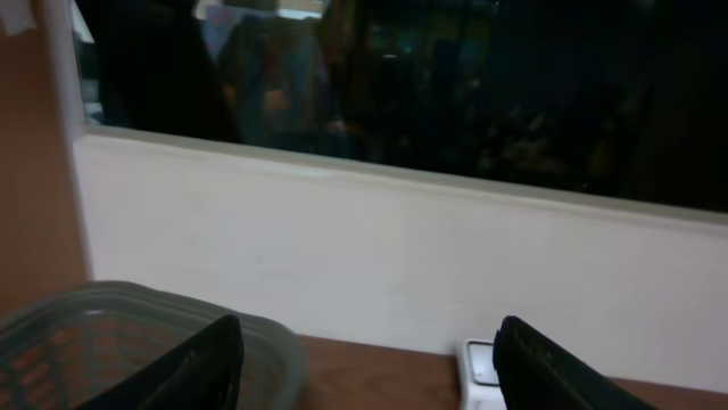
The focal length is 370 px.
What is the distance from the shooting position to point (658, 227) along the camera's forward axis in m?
0.657

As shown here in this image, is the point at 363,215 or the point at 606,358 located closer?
the point at 363,215

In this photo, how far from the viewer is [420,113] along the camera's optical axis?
2.275ft

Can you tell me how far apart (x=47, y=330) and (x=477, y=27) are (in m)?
0.740

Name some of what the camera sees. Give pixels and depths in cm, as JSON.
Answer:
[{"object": "back wall", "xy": [340, 251], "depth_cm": 71.0}]

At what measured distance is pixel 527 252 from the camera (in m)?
0.688

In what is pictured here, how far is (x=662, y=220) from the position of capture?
2.147 feet

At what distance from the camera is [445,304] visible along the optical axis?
73.8 centimetres

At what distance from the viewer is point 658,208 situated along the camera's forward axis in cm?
67.9

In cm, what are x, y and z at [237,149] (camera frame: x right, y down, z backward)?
(-24.0, -10.4, -68.3)

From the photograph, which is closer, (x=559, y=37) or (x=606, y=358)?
(x=559, y=37)

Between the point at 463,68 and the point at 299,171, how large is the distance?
34.9 cm

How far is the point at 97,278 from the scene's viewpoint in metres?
0.765

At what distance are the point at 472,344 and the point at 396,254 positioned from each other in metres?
0.222

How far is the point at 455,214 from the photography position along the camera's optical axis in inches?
26.37

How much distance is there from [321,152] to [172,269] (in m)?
0.387

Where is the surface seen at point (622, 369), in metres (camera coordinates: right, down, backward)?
(0.542, 0.346, -0.772)
